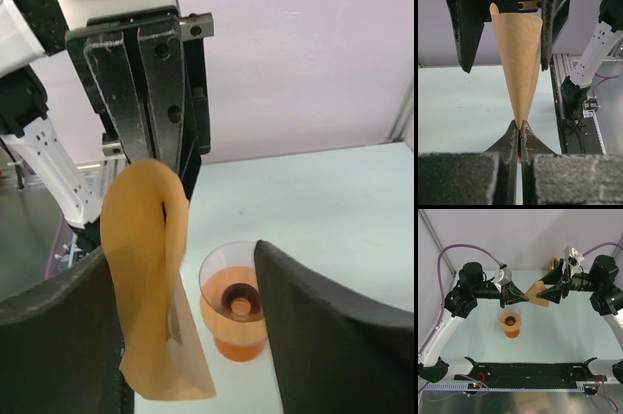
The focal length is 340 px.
Q1. How close are the fingertips to the filter at x=143, y=284, distance-wise? Answer in a sentence.
A1. That's about 1.1 inches.

